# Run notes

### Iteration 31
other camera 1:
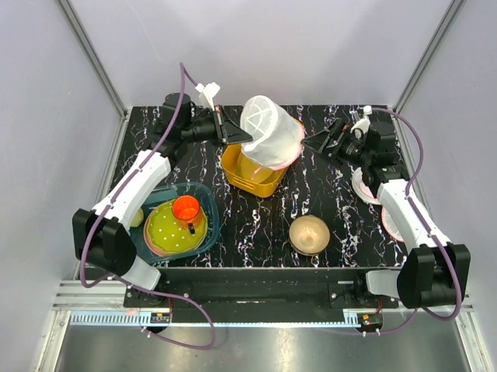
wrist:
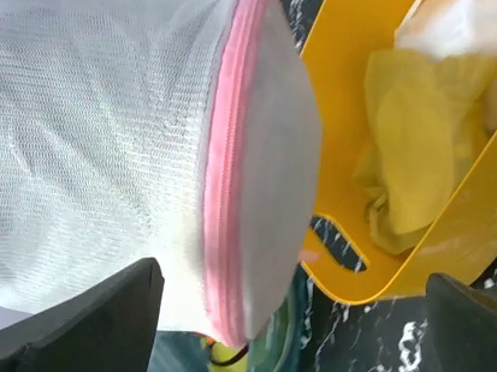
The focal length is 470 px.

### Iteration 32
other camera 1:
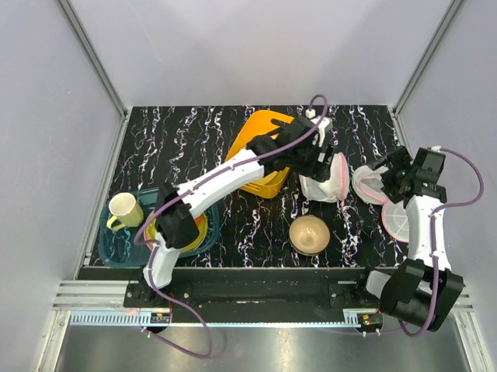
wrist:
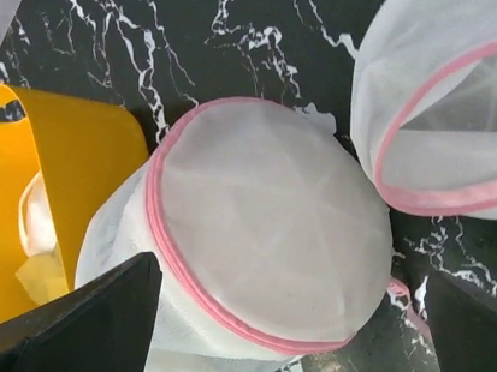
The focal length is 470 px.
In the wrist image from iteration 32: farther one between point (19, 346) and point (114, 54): Point (114, 54)
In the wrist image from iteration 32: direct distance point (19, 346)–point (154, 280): 2.6 in

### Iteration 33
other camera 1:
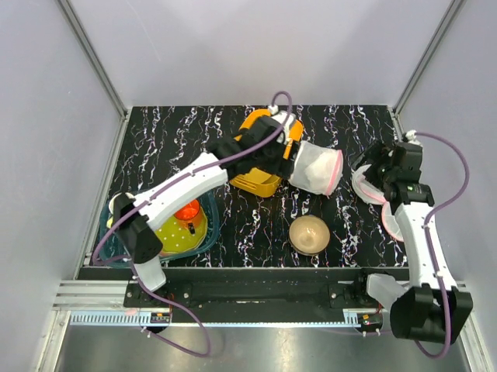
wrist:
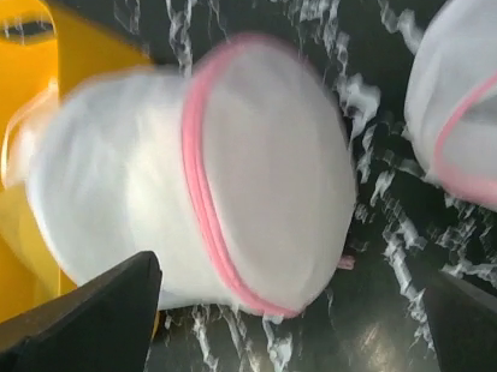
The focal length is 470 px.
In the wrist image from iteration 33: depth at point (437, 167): 9.5 in
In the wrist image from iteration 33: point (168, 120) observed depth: 9.4 in
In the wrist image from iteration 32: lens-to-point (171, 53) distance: 17.0 in
